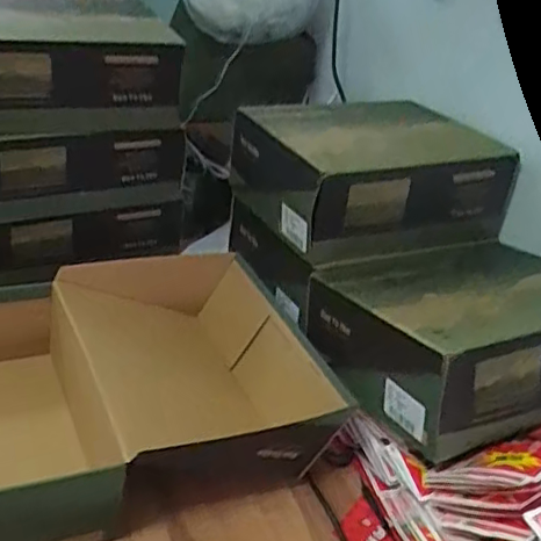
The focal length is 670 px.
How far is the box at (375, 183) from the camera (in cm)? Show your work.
Opposite edges: (230, 184), (519, 173)
True size ≈ 43.1 cm
Apparent size = √((519 - 230)² + (184 - 173)²) = 289 px
Distance from the camera = focal length × true size / apparent size = 670 × 43.1 / 289 = 99.9 cm
